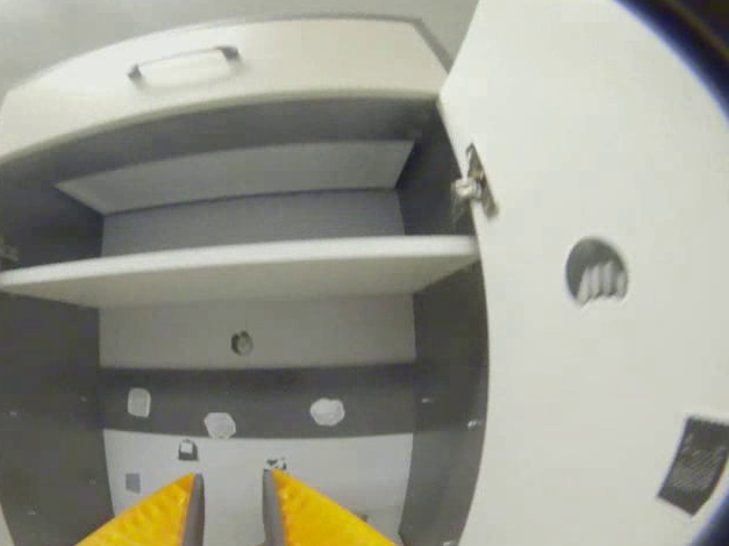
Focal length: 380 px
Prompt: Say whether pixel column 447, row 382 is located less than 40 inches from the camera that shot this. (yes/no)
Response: yes

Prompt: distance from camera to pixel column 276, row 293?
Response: approximately 17.8 inches

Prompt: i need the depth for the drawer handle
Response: approximately 11.2 inches

